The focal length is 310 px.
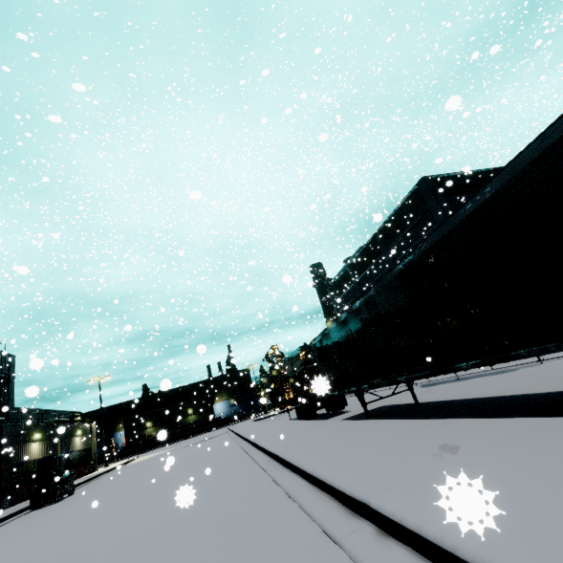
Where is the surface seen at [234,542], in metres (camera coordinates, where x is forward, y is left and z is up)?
(3.85, 0.60, -3.32)

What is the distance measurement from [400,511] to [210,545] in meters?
2.80

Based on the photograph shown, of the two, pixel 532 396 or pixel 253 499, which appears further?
pixel 532 396

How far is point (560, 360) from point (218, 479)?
37.0 ft

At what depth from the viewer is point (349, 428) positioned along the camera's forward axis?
27.4 feet

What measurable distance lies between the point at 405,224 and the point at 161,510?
29333 millimetres

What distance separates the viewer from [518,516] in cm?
217

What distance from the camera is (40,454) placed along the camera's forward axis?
23246 millimetres

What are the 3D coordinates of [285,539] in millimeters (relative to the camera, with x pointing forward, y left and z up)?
(3520, -37, -2984)

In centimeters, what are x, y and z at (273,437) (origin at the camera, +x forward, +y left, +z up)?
(1201, 33, -615)

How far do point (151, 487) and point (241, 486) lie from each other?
5.92 m

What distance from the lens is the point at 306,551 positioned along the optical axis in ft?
10.3

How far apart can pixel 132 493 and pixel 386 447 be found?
1015 cm

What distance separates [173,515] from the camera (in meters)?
6.05

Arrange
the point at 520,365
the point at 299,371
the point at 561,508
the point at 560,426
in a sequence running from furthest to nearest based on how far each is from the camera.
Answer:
1. the point at 299,371
2. the point at 520,365
3. the point at 560,426
4. the point at 561,508

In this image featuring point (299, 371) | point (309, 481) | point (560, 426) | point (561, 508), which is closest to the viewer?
point (561, 508)

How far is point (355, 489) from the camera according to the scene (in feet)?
11.6

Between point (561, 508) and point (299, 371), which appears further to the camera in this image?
point (299, 371)

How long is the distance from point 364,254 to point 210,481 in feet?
107

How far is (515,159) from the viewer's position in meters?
4.85

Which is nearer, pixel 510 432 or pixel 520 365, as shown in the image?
pixel 510 432

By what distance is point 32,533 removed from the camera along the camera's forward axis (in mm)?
8837

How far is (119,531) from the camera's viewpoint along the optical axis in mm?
6082
